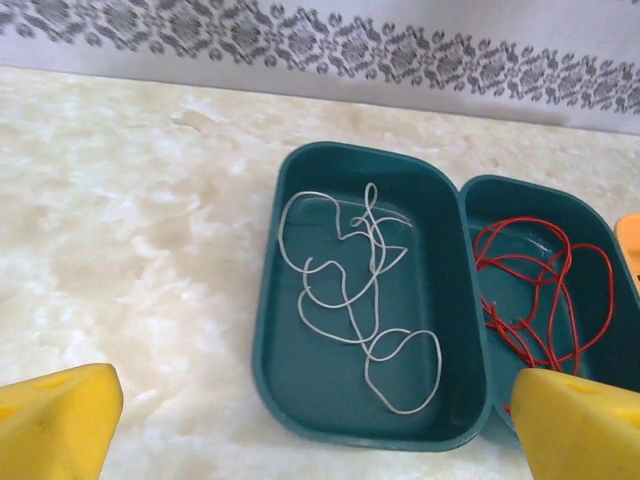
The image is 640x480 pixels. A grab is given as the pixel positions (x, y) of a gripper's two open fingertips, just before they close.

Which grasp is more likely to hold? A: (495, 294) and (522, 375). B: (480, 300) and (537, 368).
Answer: B

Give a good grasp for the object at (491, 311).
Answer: [[478, 298], [526, 371]]

